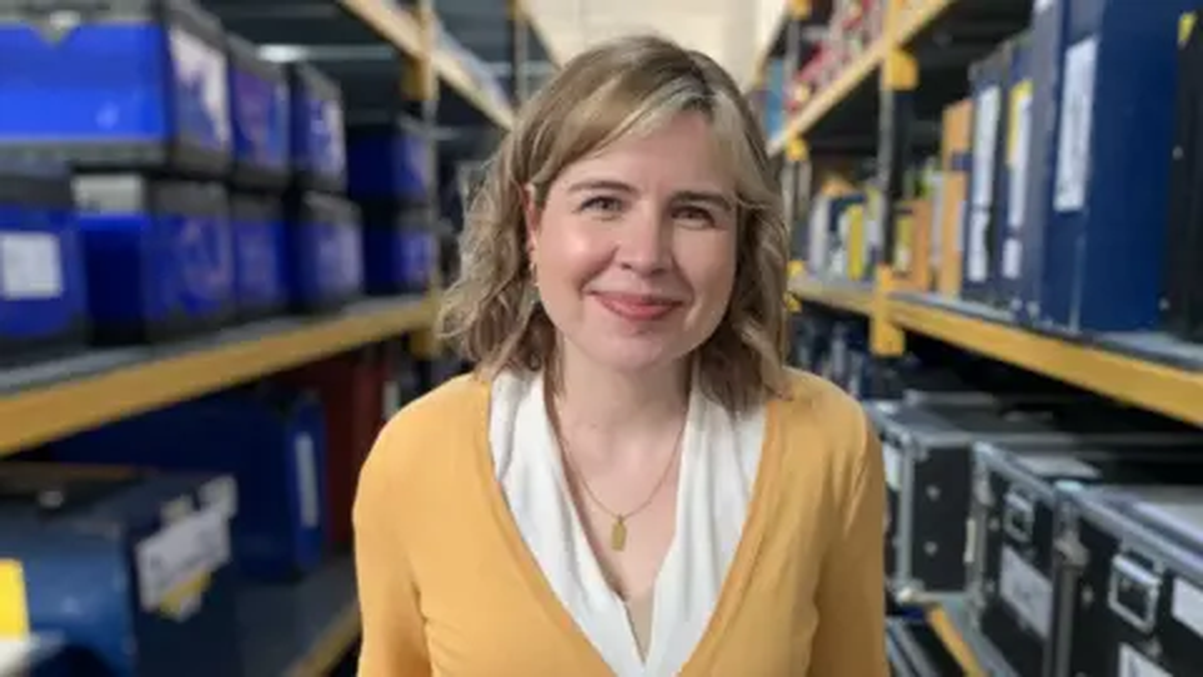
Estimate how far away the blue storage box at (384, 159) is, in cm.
203.1
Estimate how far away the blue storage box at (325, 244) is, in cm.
158.2
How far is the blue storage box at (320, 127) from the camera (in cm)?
160.2
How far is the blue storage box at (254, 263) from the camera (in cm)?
140.0
